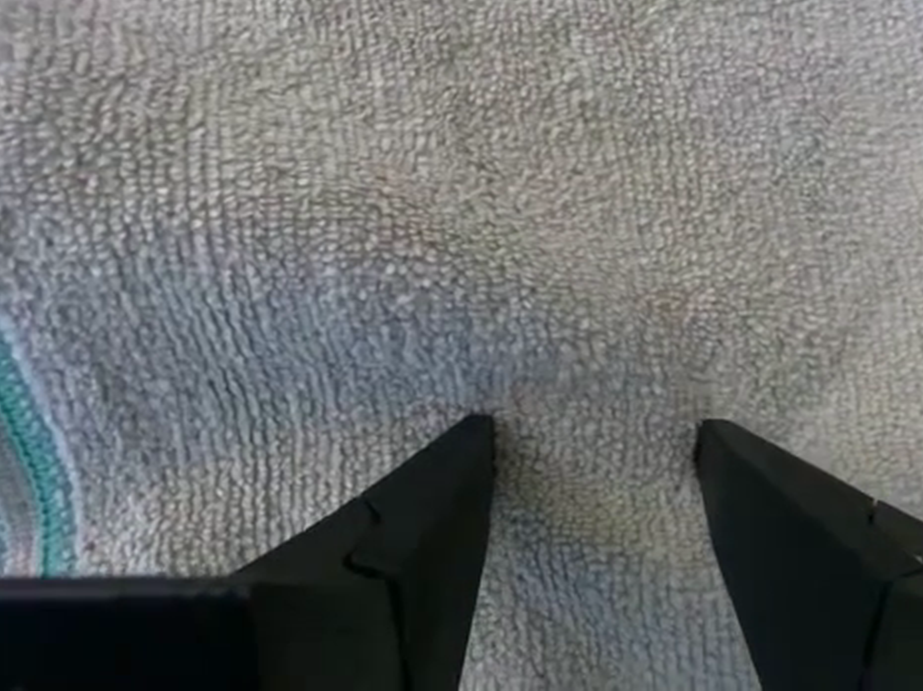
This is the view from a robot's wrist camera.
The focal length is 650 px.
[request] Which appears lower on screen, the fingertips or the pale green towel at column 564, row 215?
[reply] the fingertips
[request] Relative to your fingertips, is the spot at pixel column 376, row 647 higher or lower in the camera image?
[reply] lower
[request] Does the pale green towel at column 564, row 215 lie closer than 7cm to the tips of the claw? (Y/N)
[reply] Y
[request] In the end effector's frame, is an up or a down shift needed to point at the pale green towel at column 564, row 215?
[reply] up
